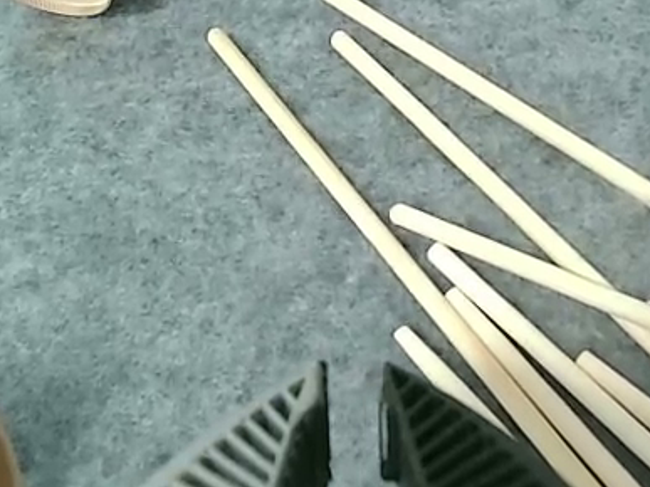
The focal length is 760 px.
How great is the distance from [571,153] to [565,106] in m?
0.016

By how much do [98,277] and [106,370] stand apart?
1.01 inches

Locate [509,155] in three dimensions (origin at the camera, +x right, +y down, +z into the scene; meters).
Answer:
(0.049, -0.023, 0.197)

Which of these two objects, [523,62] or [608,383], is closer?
[608,383]

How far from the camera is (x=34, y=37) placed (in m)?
0.245

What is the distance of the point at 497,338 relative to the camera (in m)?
0.175

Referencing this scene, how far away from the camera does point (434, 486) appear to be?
0.095 meters

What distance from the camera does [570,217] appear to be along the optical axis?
0.186 meters

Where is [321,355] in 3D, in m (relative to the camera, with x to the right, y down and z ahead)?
(-0.001, 0.027, 0.186)

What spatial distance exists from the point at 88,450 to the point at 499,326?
103mm

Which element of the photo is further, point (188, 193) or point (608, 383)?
point (188, 193)

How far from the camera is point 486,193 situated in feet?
0.637

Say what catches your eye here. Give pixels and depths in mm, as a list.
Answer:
- wooden chopsticks [545, 274]: 177 mm

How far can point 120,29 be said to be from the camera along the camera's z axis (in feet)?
0.788

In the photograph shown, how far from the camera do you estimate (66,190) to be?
0.723ft

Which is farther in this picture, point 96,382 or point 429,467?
point 96,382

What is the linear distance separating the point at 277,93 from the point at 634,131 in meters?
0.099

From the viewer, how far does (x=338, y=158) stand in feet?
0.680
